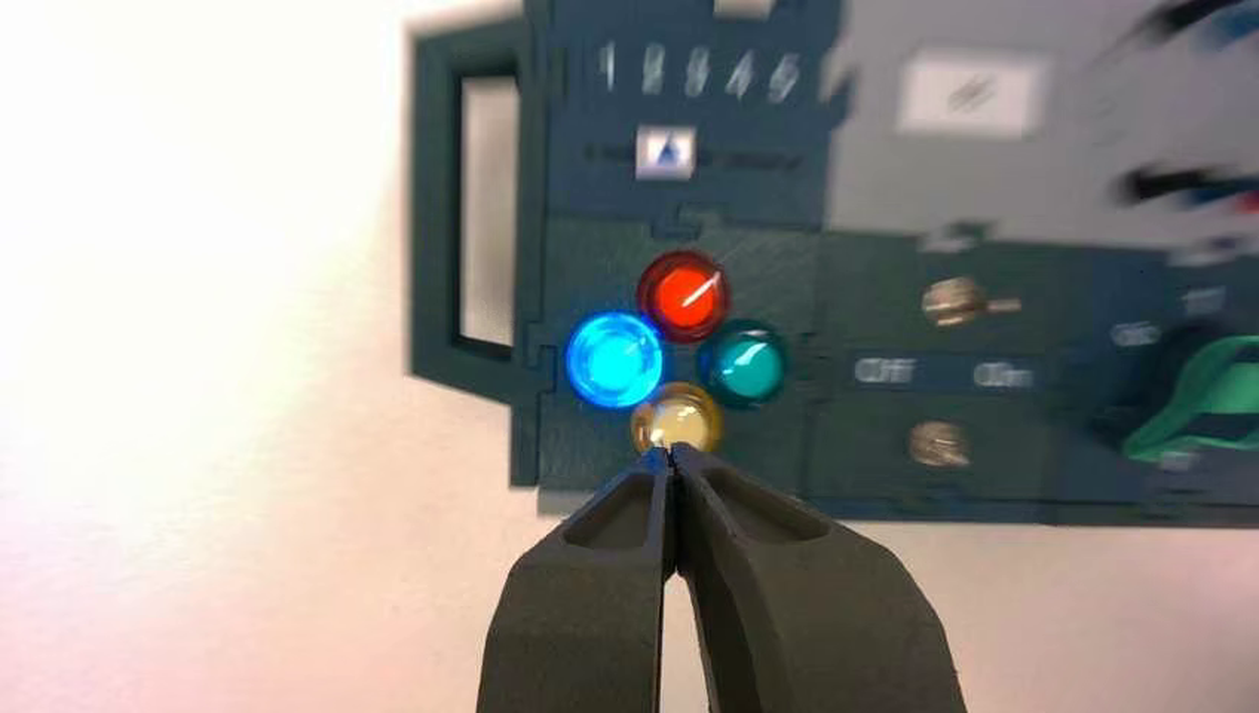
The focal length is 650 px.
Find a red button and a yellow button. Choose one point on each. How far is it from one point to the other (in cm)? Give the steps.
Red button: at (682, 297), depth ~ 22.8 cm
Yellow button: at (676, 421), depth ~ 23.2 cm
Difference in the image plane ~ 4.4 cm
Depth difference = 23.2 - 22.8 = 0.4 cm
Total distance = sqrt(difference in the image plane**2 + depth difference**2) = sqrt(4.4**2 + 0.4**2) = 4.4 cm
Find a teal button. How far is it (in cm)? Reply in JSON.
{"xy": [743, 367], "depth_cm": 23.1}
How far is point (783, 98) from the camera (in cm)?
22.8
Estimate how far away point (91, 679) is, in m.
0.333
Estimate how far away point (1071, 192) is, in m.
0.238
